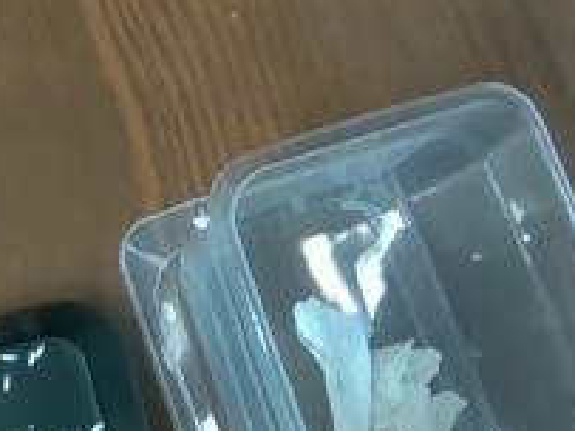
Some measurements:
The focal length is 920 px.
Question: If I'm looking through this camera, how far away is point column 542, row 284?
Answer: ~39.5 centimeters

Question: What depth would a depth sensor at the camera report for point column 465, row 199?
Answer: ~41.6 centimeters

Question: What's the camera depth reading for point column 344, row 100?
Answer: ~47.2 centimeters

